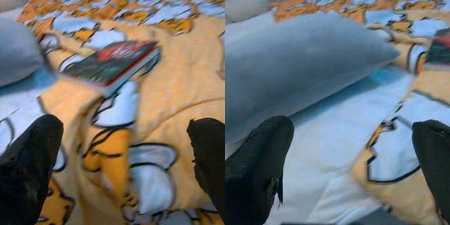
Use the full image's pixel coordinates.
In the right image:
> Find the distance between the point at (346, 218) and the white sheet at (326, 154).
Roughly 3.7 in
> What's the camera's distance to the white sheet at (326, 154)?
Roughly 11.9 in
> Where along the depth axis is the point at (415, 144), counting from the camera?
Roughly 4.0 in
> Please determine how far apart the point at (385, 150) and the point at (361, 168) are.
Roughly 1.8 in
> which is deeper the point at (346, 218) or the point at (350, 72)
The point at (350, 72)
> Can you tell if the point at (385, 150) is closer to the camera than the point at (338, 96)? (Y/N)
Y
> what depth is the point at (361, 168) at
Roughly 10.8 in
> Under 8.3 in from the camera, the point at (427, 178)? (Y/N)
Y
